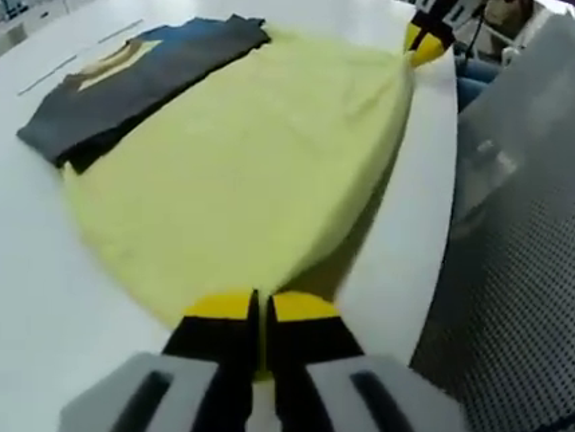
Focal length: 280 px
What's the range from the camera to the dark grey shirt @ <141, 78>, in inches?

10.4 inches

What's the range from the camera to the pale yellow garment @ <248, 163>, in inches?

7.7 inches

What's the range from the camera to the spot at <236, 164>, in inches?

7.7 inches

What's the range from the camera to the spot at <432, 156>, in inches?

8.2 inches

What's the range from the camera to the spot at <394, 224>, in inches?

6.8 inches

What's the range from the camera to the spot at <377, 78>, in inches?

10.3 inches

